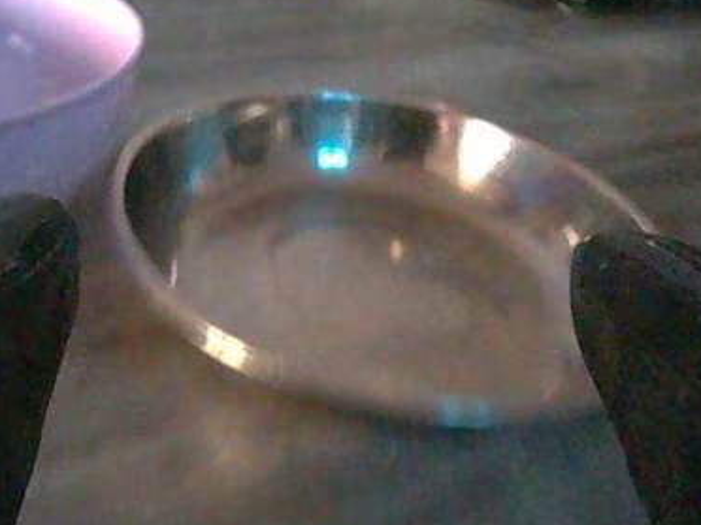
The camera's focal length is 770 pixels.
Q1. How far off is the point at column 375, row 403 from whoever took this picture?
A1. 6.9 in

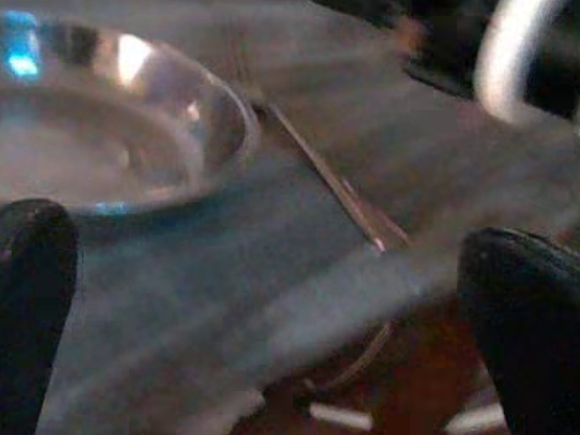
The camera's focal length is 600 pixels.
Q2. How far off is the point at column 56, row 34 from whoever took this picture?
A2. 10.5 in

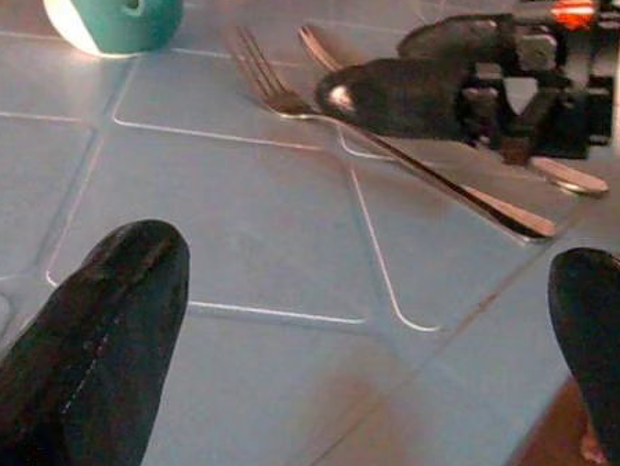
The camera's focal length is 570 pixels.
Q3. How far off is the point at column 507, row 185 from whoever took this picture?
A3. 9.6 in

